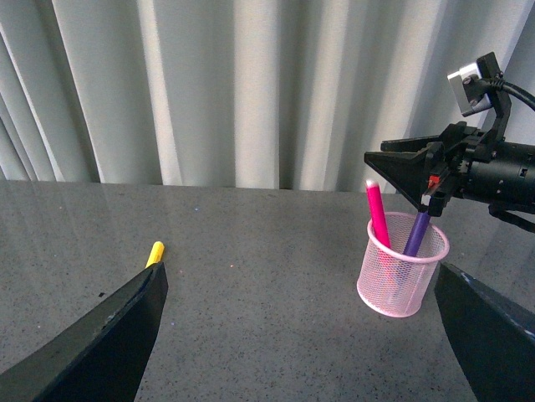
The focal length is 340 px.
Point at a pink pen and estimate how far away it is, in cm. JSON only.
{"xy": [372, 186], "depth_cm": 35.9}
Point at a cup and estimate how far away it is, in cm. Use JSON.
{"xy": [393, 282], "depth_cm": 37.6}
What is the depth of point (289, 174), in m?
0.695
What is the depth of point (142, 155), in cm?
66.7
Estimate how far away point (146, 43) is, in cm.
52.1
